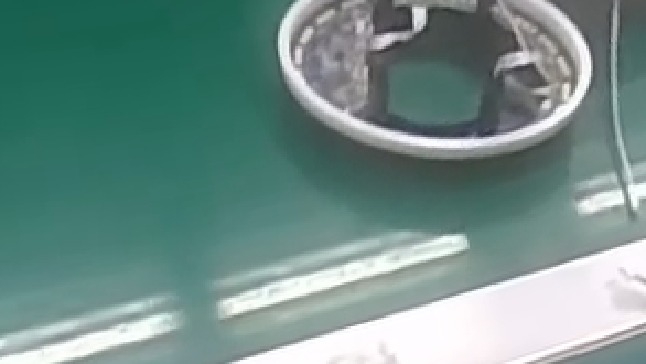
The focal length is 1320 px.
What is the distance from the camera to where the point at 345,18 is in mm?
599

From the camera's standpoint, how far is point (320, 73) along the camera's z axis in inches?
22.36

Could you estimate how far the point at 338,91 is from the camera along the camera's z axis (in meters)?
0.56

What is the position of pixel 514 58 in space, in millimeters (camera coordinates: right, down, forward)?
(85, -55, 578)

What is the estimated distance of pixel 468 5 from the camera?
60.9 cm

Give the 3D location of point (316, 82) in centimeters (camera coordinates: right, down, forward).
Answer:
(-0.3, -4.2, 56.2)

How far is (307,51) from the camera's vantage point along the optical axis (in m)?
0.58

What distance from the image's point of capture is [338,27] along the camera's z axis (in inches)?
23.42

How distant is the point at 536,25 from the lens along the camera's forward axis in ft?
1.96

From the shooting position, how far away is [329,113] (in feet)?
1.78

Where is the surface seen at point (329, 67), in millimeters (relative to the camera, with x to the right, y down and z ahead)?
(3, -50, 572)

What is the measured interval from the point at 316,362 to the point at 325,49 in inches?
6.81

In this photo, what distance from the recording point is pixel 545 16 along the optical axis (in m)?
0.59
